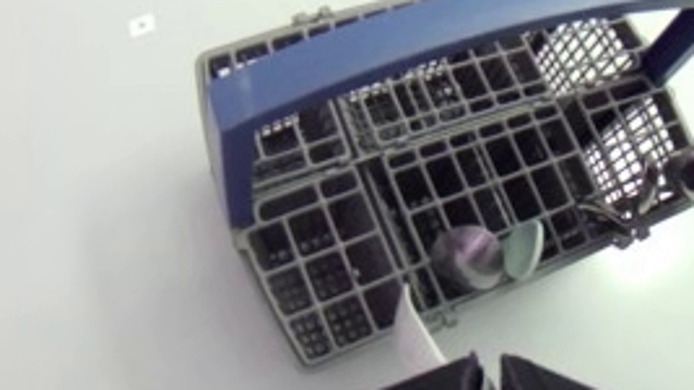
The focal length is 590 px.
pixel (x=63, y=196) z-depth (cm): 36.4
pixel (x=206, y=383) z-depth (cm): 33.5
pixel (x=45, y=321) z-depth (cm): 34.0
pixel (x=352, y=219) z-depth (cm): 24.4
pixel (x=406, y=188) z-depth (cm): 25.7
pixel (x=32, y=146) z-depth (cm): 37.3
